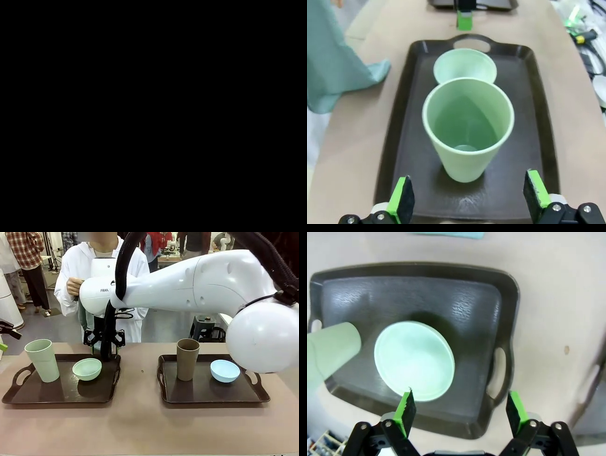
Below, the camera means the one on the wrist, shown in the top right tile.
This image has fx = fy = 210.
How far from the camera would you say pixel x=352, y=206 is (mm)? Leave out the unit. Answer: 291
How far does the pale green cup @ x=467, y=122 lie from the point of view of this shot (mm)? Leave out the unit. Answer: 287
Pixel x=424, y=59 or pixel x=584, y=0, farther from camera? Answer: pixel x=584, y=0
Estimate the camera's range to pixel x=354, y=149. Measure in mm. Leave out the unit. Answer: 348
